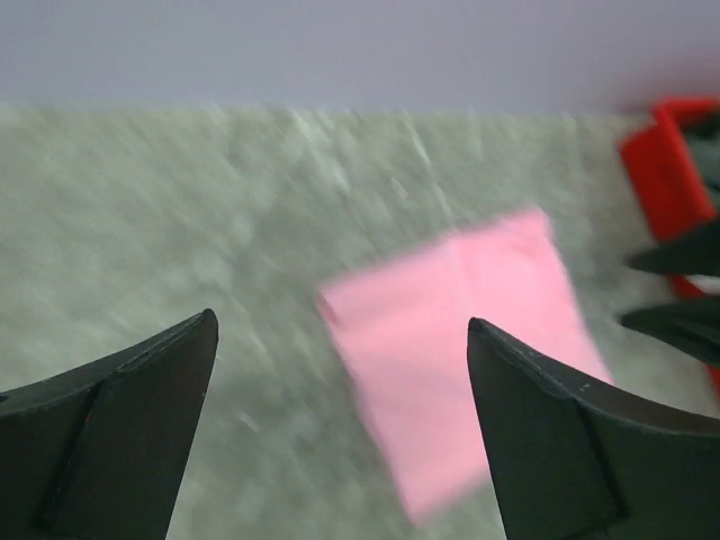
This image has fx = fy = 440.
(1) Give the depth of the pink shirt at (433, 349) relative to the camera.
Solution: about 0.40 m
(2) Let me know the depth of pixel (23, 80).
Solution: about 0.32 m
(3) Would you say pixel (79, 91) is behind pixel (25, 493), depth-wise, from the camera's view? Return a boolean.
Solution: true
